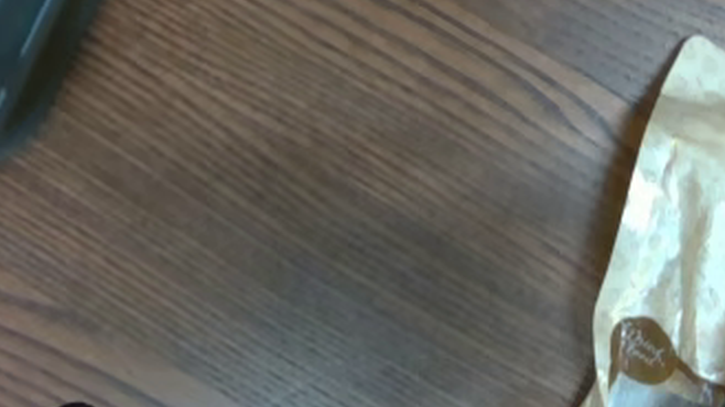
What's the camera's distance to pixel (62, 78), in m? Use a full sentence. The scene depth at pixel (62, 78) is 0.262 metres.
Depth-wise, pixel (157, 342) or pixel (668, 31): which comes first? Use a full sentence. Of pixel (157, 342) and pixel (668, 31), the one in front from the camera's view is pixel (668, 31).
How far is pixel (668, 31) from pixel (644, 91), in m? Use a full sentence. Taking depth into account, pixel (668, 31) and pixel (644, 91) are 0.021 metres apart.
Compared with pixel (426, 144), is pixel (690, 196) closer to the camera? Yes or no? yes
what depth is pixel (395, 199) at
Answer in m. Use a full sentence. In this image, the depth of pixel (395, 199) is roughly 0.249 metres.
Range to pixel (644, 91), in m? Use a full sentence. From the viewpoint of this photo, pixel (644, 91) is 0.228 metres away.
